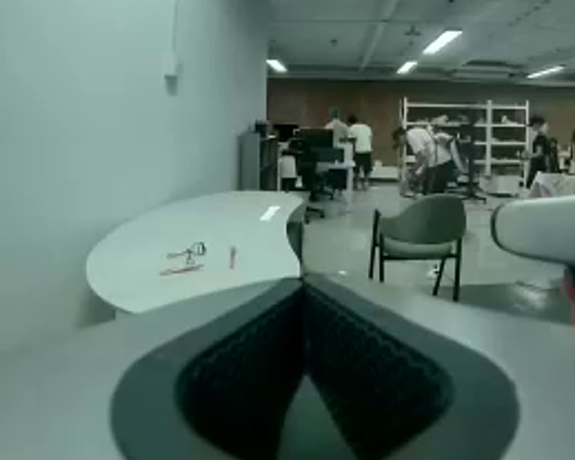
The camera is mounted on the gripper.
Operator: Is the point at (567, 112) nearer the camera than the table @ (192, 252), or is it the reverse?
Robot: The table @ (192, 252).
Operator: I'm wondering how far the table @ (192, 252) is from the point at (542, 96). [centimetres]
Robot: approx 595.5 centimetres
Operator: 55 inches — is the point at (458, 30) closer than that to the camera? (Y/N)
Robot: N.
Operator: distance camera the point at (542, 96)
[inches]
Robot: About 171.9 inches from the camera.
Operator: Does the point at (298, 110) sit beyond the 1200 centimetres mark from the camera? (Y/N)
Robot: N.
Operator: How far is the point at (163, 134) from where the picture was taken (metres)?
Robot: That's 1.293 metres.
